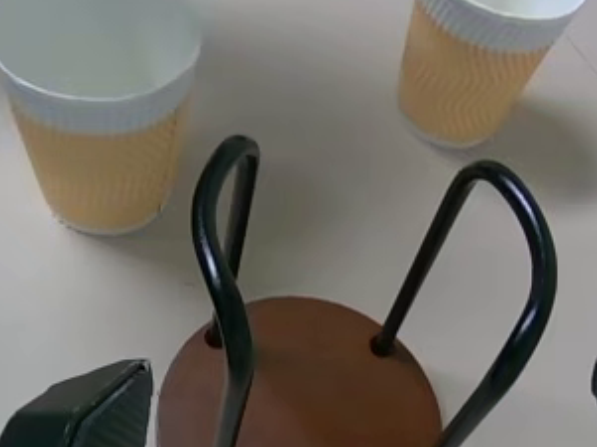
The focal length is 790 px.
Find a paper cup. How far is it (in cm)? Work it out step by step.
Pixel: (92, 40)
Edges: (16, 124), (195, 59)
Span in the image = √((195 - 16)² + (124 - 59)²) = 190 px
True span ≈ 6.8 cm
Depth = focal length · true span / span in the image = 790 · 6.8 / 190 = 28.3 cm
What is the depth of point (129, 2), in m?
0.29
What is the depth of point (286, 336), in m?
0.30
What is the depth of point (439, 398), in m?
0.31
